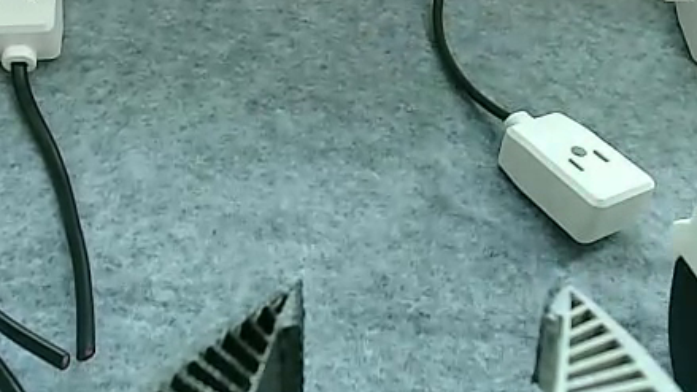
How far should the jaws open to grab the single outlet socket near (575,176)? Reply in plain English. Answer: The estimated width of the single outlet socket near (575,176) is 3 cm.
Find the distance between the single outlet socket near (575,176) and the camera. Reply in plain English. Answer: The camera is separated from the single outlet socket near (575,176) by 24 cm.
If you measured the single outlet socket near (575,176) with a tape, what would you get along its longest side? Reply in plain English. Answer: From one end to the other, the single outlet socket near (575,176) is roughly 6 cm.
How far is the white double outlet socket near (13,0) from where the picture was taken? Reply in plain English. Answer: The z-distance from the camera to the white double outlet socket near (13,0) is 26 cm.
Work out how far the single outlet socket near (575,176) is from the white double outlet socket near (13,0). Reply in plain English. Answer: The segment joining the single outlet socket near (575,176) and the white double outlet socket near (13,0) has a length of 21 cm.
